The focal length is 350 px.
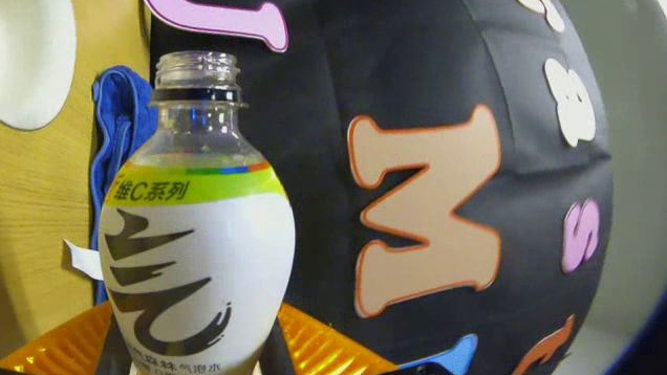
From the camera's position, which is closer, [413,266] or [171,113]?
[171,113]

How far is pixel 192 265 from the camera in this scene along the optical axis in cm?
7.6

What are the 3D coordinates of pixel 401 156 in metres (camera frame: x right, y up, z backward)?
(0.125, 0.059, -0.605)

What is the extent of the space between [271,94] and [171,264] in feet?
1.93

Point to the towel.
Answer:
(115,119)

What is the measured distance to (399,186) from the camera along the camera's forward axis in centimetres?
61.1

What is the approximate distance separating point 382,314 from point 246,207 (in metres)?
0.61

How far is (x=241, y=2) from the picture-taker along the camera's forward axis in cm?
62.8

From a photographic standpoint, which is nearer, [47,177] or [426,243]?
[47,177]

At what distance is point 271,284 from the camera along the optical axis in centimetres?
9.5

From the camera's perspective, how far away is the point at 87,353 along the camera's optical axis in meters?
0.07

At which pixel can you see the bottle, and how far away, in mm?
[195,261], 76 mm

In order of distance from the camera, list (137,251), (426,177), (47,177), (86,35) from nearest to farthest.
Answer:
(137,251) → (47,177) → (86,35) → (426,177)

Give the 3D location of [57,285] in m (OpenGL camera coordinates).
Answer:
(-0.219, -0.105, -0.202)

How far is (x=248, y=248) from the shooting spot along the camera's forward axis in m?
0.08

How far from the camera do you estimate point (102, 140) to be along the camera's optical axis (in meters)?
0.30

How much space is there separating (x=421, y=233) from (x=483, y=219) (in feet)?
0.50

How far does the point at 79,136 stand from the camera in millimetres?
265

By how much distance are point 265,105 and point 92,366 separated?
1.953ft
